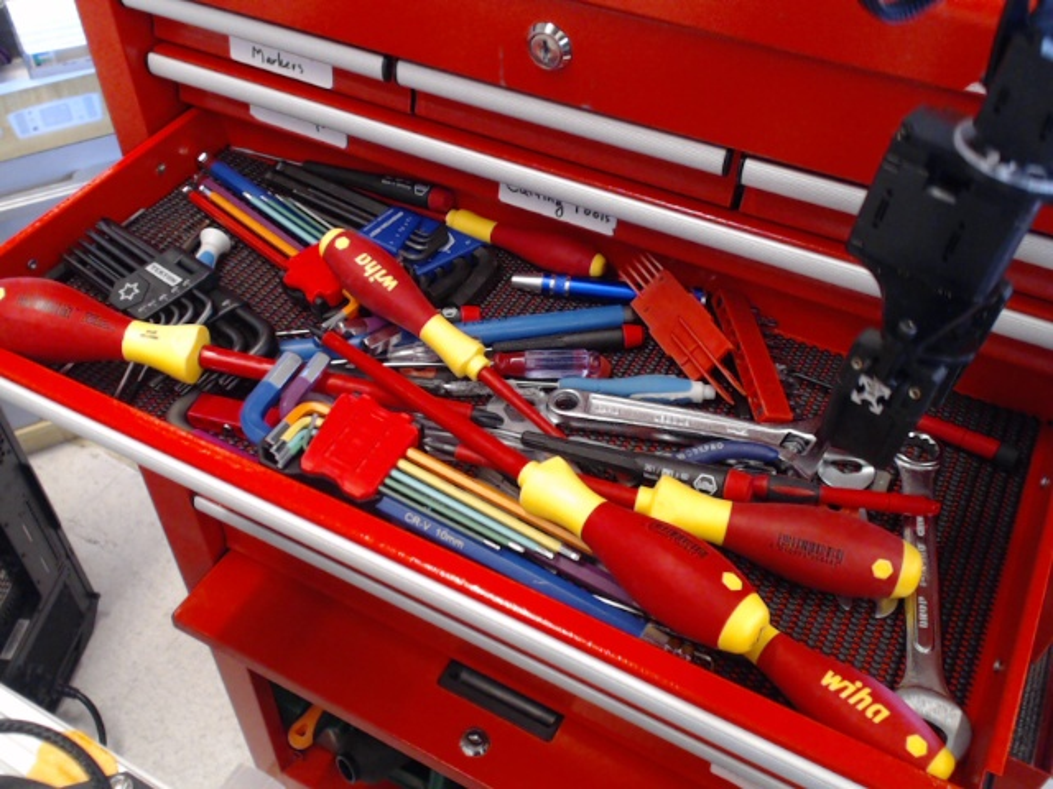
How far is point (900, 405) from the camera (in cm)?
31.9
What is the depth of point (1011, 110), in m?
0.286
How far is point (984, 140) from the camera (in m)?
0.295
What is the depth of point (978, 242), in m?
0.305
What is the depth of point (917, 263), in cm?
32.1
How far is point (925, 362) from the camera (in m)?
0.314
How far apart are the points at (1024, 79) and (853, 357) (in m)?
0.093
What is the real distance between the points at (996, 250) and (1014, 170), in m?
0.026
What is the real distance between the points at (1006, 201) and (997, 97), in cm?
3.0
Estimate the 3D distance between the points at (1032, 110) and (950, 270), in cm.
5.4
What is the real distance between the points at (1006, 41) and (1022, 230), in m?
0.056
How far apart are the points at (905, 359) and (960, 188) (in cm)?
5.4
